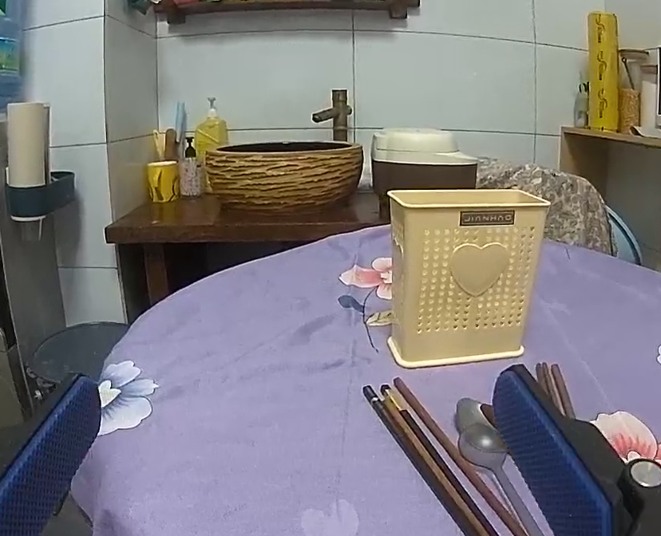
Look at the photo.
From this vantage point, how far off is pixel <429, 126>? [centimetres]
142.3 centimetres.
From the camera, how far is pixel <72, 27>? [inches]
35.5 inches.
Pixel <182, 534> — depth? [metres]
0.251 metres.
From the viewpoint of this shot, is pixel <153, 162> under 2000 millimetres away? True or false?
True.
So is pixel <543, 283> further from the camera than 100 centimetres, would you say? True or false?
False.
